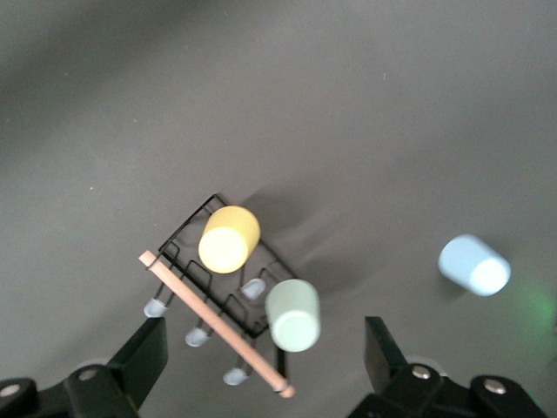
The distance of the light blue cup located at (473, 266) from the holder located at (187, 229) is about forty-four centimetres.
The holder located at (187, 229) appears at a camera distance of fifty-four centimetres.
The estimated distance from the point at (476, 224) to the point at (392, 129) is twenty-two centimetres.
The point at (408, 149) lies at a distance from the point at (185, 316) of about forty-six centimetres.
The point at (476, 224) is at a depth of fifty-six centimetres.
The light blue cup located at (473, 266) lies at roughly fifty centimetres from the camera.
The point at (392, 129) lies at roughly fifty-two centimetres from the camera.
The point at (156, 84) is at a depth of forty-nine centimetres.
